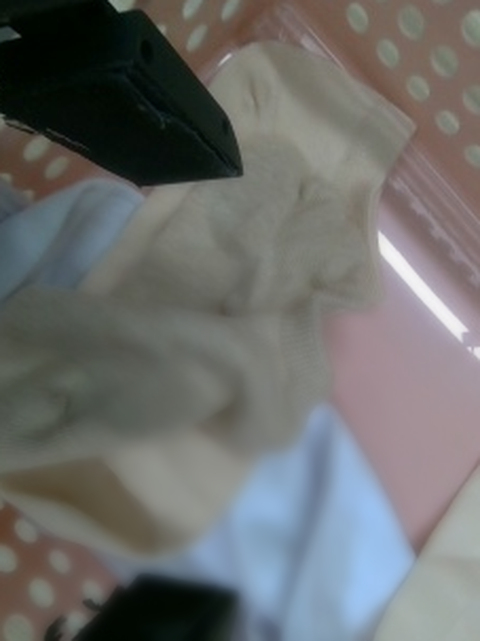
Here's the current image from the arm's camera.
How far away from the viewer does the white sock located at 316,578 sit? 14.5 cm
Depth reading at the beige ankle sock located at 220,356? 12.8 cm
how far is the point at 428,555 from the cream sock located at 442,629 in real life 2.9 cm
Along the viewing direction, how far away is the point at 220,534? 16.0 cm
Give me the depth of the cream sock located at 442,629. 17.3 cm
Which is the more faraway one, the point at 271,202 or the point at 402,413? the point at 402,413
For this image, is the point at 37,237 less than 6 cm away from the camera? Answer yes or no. no
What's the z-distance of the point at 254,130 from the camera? 16.6 cm
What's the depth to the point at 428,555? 17.5 cm
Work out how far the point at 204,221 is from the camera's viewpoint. 15.5 cm
